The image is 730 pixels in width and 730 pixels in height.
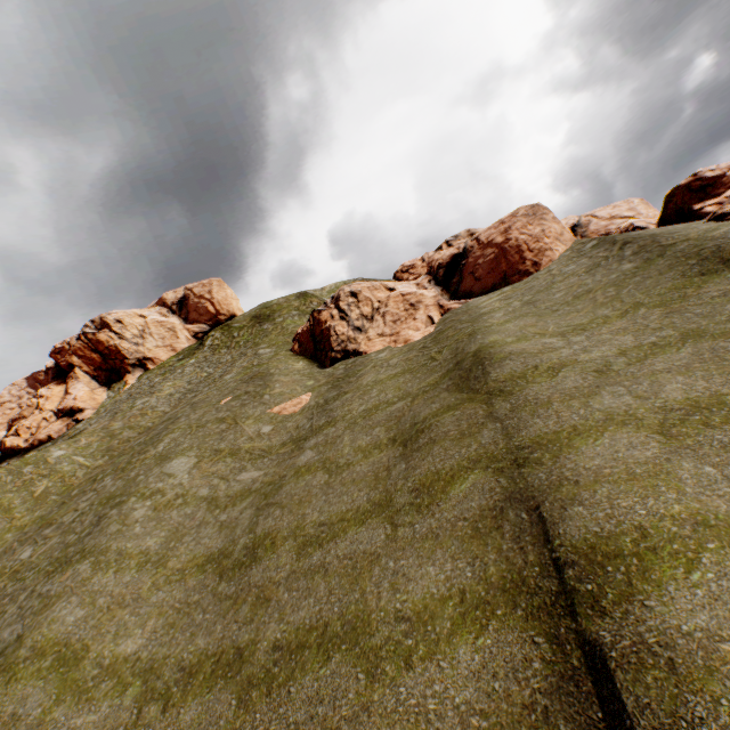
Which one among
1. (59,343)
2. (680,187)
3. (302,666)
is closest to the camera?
(302,666)

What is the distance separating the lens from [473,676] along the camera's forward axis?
5191 mm

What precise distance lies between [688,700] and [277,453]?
1588cm

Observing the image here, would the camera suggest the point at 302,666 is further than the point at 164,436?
No

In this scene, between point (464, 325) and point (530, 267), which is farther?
point (530, 267)

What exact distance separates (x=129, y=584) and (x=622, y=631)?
14.3m

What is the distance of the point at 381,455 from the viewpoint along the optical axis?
491 inches

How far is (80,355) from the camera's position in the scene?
5038 cm

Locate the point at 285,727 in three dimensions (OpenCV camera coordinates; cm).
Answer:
(-131, 600, 605)

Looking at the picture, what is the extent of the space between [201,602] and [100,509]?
11324 mm

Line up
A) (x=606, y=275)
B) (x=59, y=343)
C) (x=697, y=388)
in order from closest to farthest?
(x=697, y=388) < (x=606, y=275) < (x=59, y=343)

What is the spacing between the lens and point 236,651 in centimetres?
821

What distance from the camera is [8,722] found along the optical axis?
8.96 meters

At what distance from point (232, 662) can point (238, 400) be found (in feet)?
63.0

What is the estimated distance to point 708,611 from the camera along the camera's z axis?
13.7 ft

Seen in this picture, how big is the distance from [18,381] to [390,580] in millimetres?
74537

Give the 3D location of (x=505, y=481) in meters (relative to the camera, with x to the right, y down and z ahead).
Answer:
(3.07, 2.55, 7.95)

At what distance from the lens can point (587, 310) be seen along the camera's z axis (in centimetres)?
1437

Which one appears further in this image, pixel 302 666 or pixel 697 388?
pixel 697 388

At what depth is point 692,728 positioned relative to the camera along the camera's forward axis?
11.3 ft

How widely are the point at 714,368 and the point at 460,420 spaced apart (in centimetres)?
598

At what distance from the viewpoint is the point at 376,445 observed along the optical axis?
13227 millimetres

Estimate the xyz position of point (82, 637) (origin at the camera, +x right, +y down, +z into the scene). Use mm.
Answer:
(-8351, 8047, 10797)
